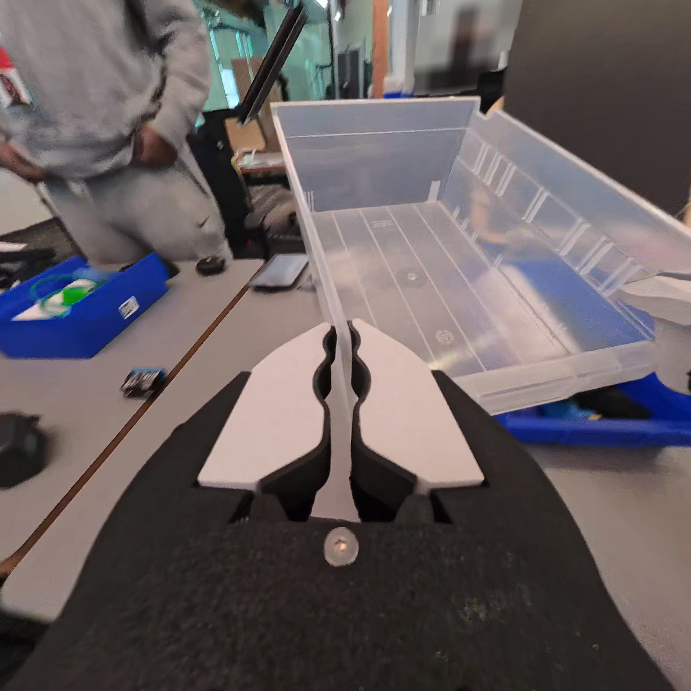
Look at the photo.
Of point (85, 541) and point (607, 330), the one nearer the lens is point (607, 330).
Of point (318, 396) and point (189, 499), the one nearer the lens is point (189, 499).
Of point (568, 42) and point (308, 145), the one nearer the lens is point (308, 145).
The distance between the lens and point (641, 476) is 12.1 inches.
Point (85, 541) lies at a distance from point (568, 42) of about 37.6 inches.
